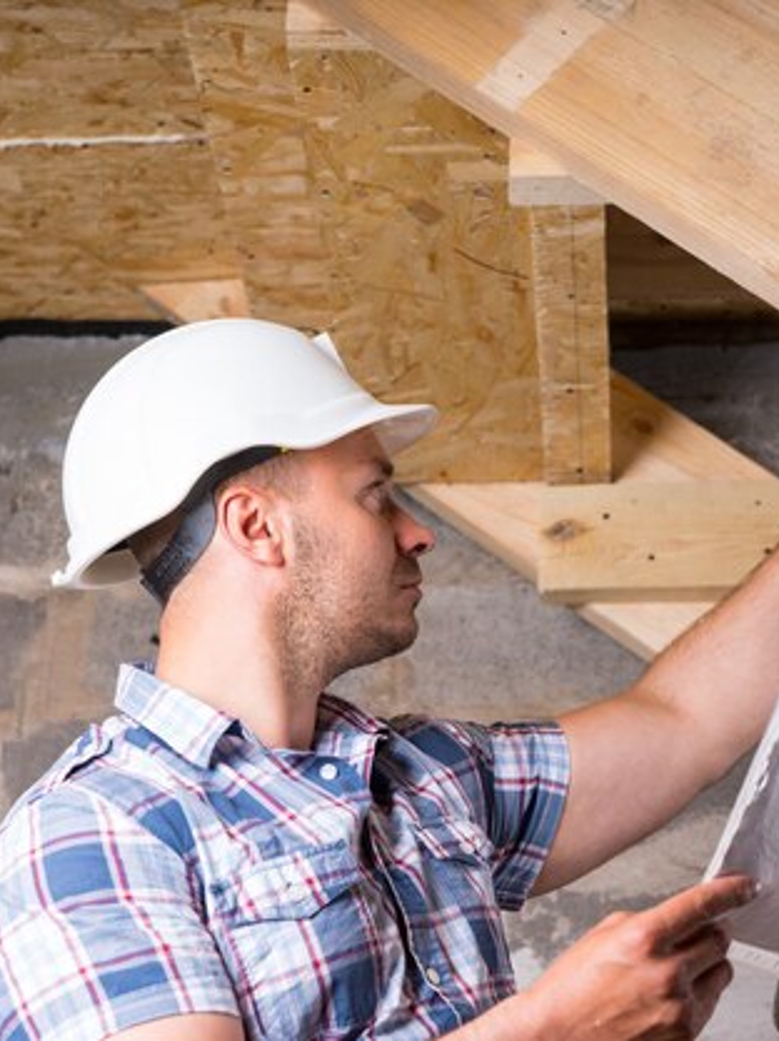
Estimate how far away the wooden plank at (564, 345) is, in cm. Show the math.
Endpoints: (566, 206), (577, 482)
True size ≈ 38.0 cm
Size in pixels = √((577 - 566)² + (482 - 206)²) = 276 px
Focal length ≈ 2410 px
Distance from the camera = focal length × true size / size in pixels = 2410 × 38.0 / 276 = 331.8 cm
